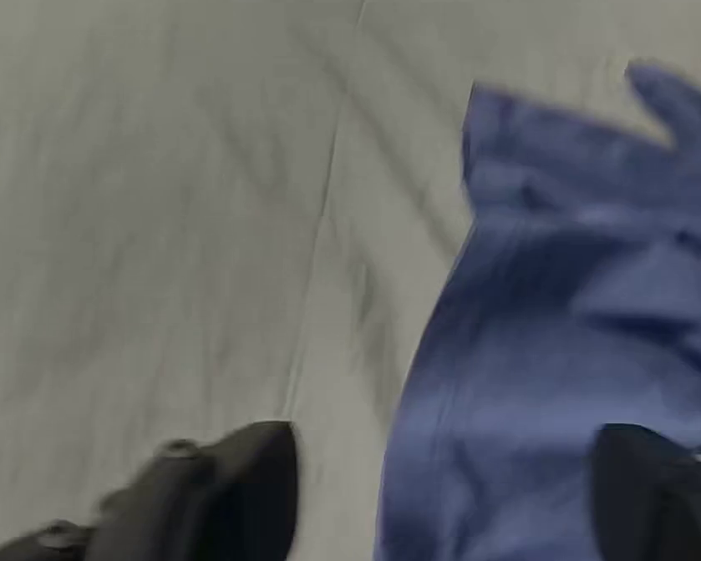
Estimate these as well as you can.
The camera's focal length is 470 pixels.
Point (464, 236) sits two hundred twenty-seven millimetres from the camera.
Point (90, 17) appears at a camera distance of three hundred sixty-two millimetres.
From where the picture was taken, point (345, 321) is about two hundred eight millimetres away.
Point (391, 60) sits three hundred millimetres from the camera.
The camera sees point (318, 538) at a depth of one hundred sixty-six millimetres.
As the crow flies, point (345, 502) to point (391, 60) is two hundred sixty-eight millimetres.
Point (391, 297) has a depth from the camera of two hundred thirteen millimetres.
